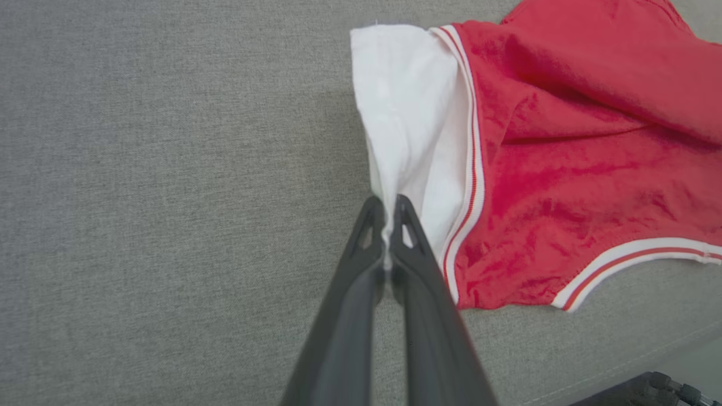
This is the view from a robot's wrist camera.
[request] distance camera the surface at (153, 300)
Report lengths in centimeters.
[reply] About 17.0 centimeters.
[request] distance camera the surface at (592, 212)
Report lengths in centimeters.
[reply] About 21.2 centimeters.
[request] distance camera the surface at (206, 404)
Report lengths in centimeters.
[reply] About 16.7 centimeters.
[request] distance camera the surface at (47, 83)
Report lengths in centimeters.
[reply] About 18.7 centimeters.
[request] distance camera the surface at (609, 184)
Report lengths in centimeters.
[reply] About 21.9 centimeters.
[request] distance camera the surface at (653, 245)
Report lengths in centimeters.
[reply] About 22.6 centimeters.
